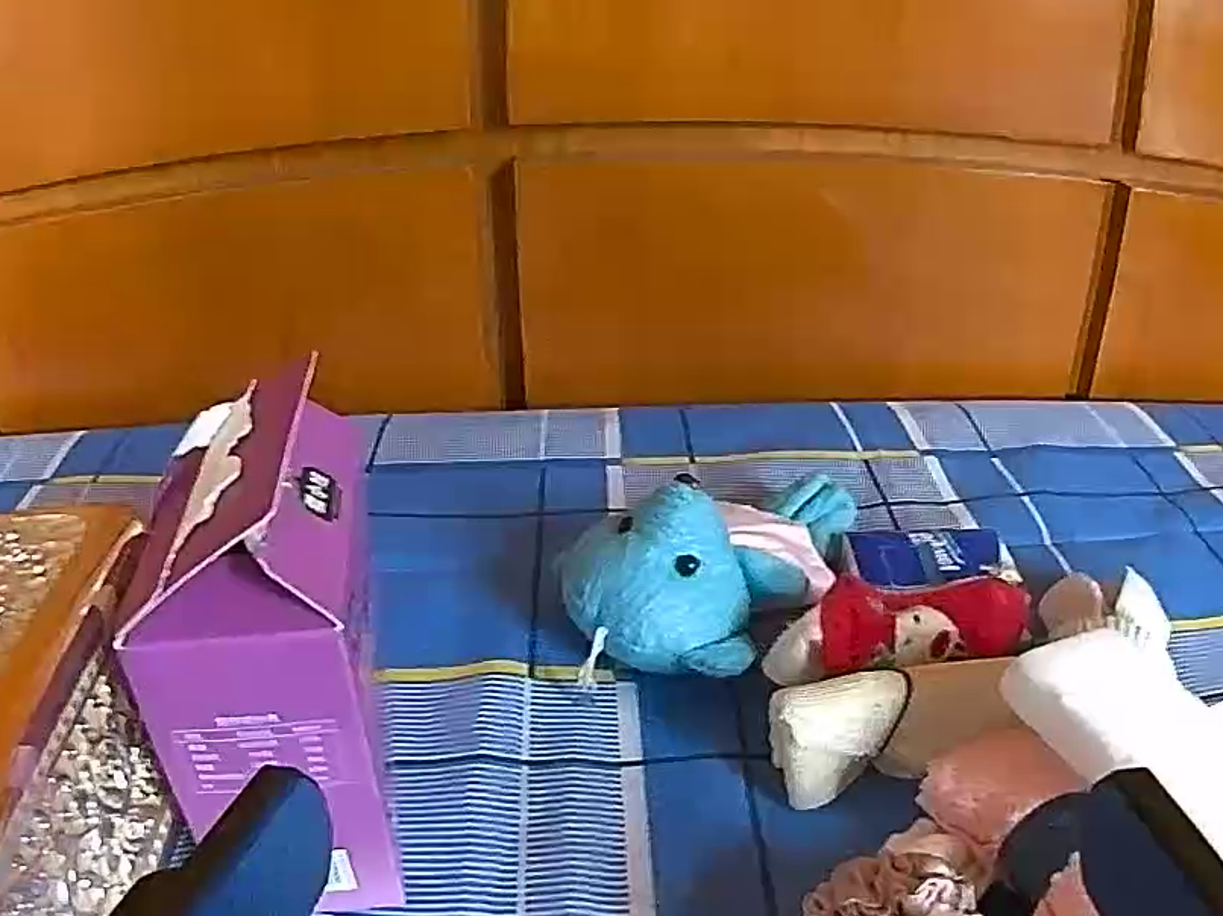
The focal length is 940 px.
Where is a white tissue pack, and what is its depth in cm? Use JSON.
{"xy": [1208, 772], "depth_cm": 24.1}
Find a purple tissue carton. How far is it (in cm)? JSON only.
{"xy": [266, 654], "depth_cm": 20.3}
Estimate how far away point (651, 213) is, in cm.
51.6
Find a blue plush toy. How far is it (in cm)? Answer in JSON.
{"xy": [671, 577], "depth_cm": 34.5}
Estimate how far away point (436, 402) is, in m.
0.561
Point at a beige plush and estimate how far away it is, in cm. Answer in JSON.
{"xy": [845, 730], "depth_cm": 30.3}
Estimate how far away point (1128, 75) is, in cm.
49.5
